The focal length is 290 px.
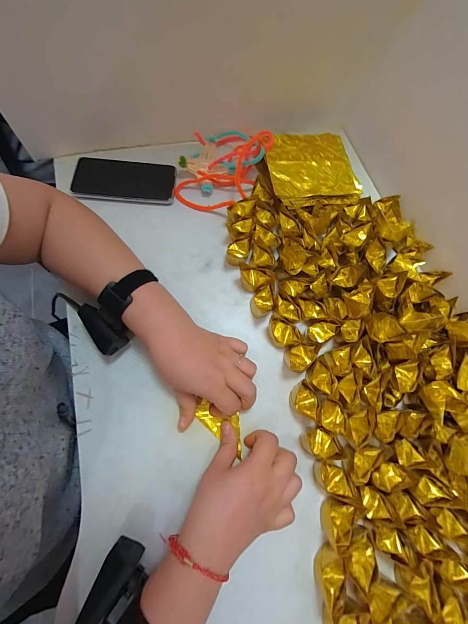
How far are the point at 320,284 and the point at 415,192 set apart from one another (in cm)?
47.0

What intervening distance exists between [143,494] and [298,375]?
0.765ft

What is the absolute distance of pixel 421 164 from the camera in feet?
2.035

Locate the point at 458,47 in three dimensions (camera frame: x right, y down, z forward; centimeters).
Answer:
(37.6, -44.3, 40.7)

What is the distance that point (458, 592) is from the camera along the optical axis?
36.2 cm

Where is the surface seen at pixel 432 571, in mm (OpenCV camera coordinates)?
(226, 286, 362)

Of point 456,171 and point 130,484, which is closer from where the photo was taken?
point 130,484

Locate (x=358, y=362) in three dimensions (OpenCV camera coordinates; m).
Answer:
(0.179, 0.066, 0.417)

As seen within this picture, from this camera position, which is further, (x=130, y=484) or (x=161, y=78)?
(x=161, y=78)

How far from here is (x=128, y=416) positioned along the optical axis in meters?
0.393

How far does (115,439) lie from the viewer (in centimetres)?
38.4

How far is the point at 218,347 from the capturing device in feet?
1.261

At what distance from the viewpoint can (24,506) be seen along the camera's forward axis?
0.260 metres

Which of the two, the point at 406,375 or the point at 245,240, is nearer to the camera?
the point at 406,375

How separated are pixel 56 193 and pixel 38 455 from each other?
286 millimetres

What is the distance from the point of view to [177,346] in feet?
1.178

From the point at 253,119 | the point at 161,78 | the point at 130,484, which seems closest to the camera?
the point at 130,484

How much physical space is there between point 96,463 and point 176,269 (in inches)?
10.35

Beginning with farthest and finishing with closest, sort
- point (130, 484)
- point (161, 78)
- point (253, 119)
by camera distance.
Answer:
point (253, 119)
point (161, 78)
point (130, 484)

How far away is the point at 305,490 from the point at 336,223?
37.7cm

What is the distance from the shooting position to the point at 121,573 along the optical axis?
0.323m

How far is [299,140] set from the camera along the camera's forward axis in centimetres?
48.1

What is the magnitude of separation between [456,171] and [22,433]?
0.875 m
